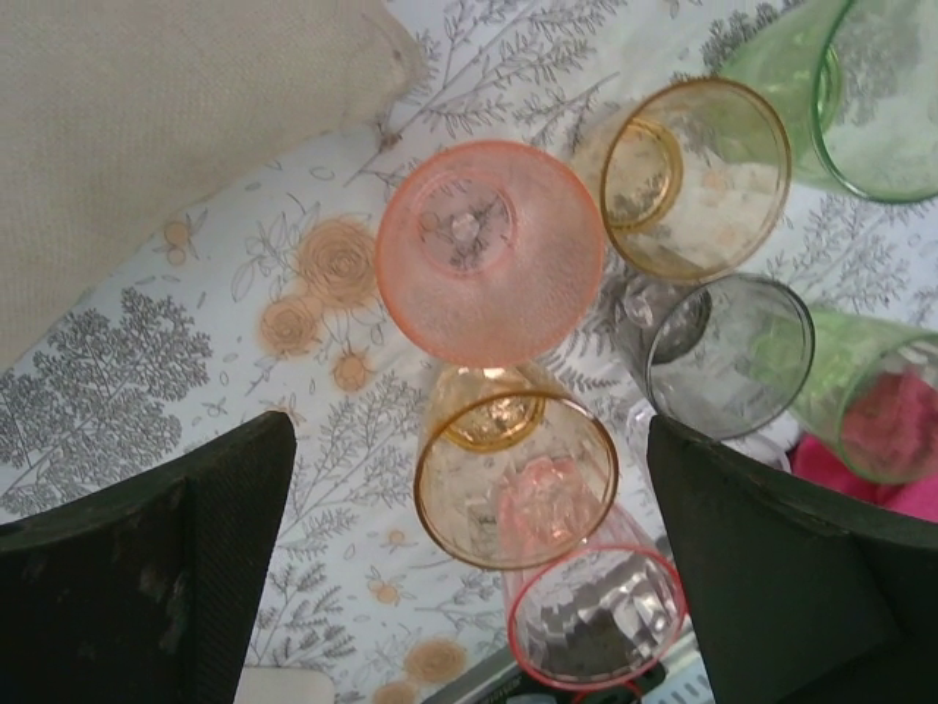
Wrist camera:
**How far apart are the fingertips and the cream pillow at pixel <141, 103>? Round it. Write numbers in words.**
Thirteen centimetres.

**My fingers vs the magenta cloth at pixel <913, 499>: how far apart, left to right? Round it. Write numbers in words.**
Twenty-four centimetres to the right.

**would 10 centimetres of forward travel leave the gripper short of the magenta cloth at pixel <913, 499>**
Nope.

